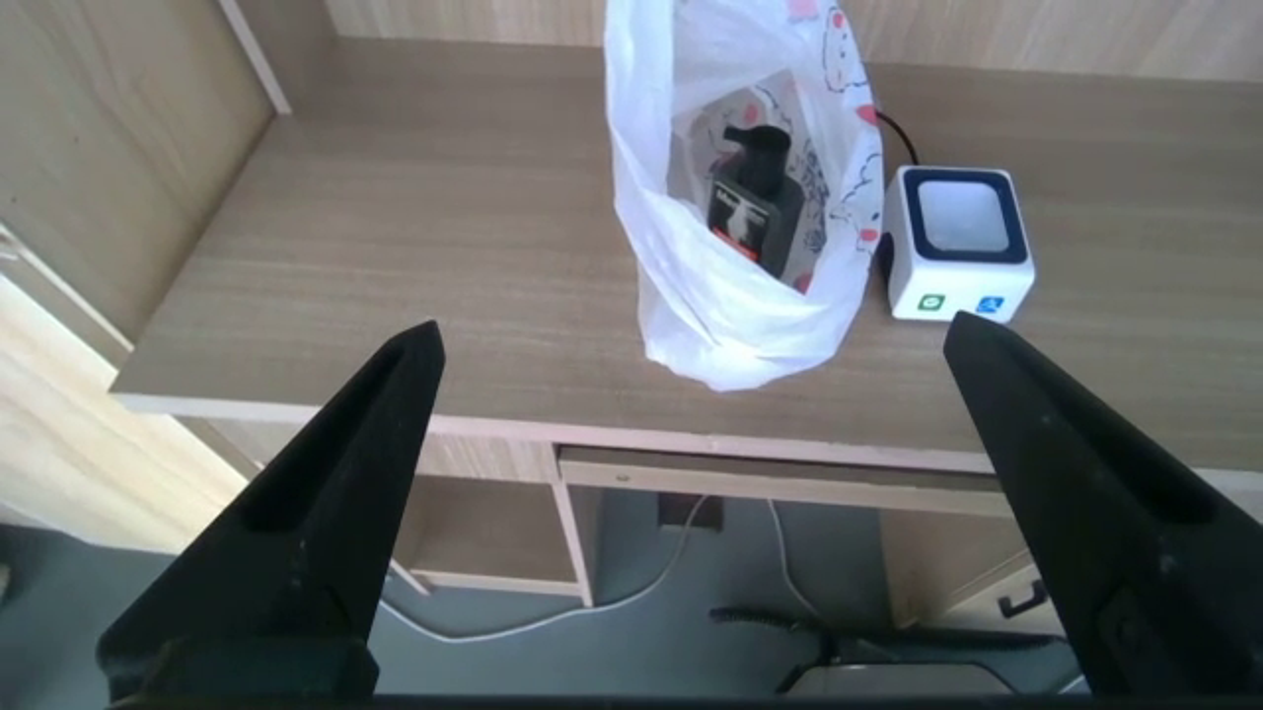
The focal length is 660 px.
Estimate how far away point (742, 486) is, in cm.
54.8
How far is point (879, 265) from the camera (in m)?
0.525
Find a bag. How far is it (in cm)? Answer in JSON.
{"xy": [741, 296], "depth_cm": 35.3}
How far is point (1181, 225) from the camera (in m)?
0.556
